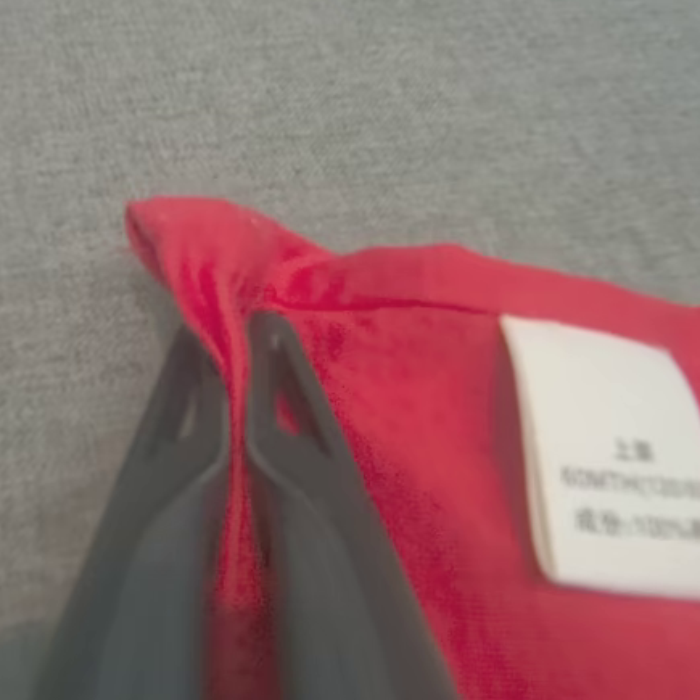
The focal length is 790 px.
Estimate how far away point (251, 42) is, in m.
0.155
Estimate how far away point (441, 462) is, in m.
0.098
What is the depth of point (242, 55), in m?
0.152
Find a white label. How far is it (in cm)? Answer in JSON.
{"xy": [618, 454], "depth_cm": 9.8}
